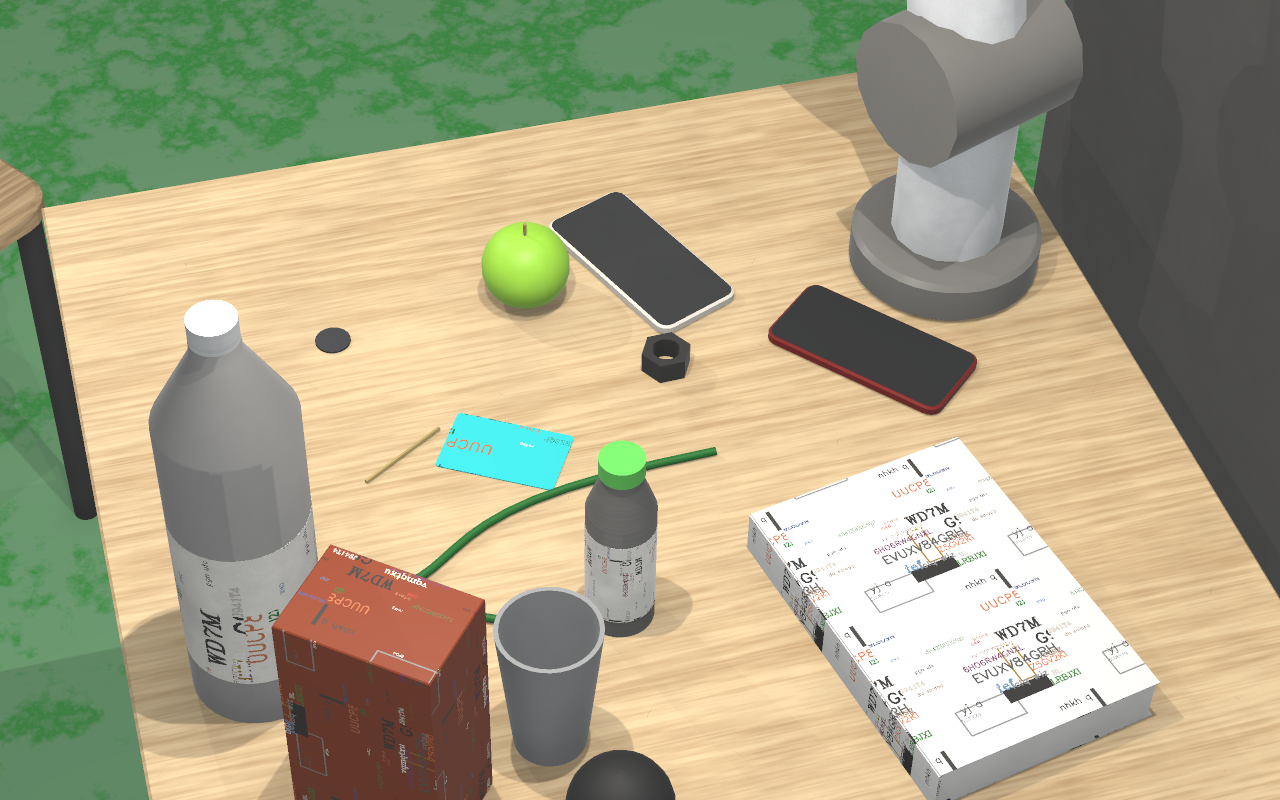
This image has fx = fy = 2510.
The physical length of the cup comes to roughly 0.4 feet.
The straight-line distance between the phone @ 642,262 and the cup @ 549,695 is 1.6 feet.
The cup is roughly 0.2 feet across.
